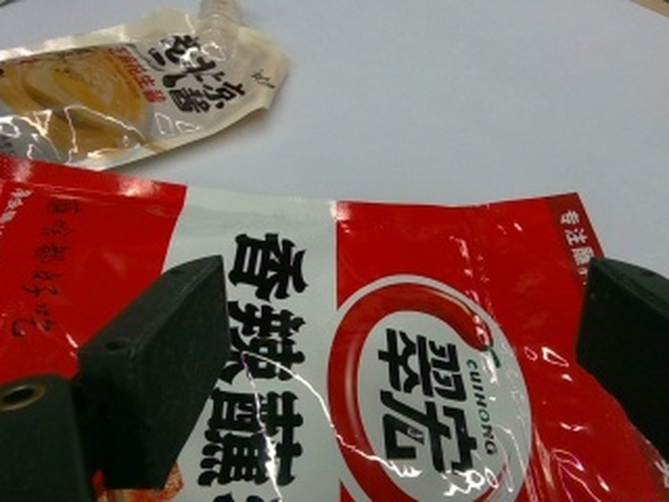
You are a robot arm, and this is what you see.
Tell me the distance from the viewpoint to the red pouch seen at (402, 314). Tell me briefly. Maybe 15.7 cm.
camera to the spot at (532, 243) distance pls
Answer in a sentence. It's 17.4 cm away.
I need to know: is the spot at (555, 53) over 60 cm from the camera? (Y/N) N
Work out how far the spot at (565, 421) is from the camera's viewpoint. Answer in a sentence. It's about 13.5 cm away.
